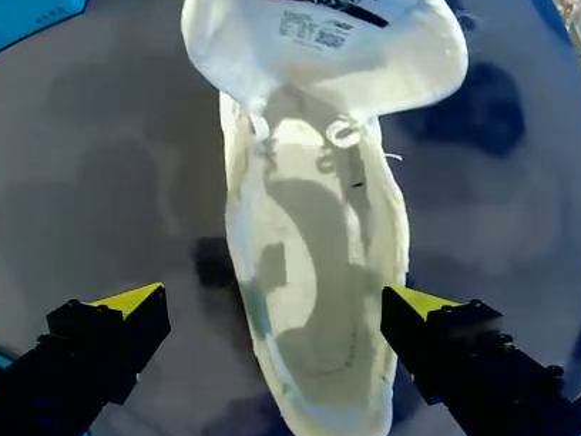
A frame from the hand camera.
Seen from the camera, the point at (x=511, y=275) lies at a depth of 8.5 inches.
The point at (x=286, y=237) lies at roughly 8.2 inches from the camera.
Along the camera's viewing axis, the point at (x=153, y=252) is 8.5 inches out.
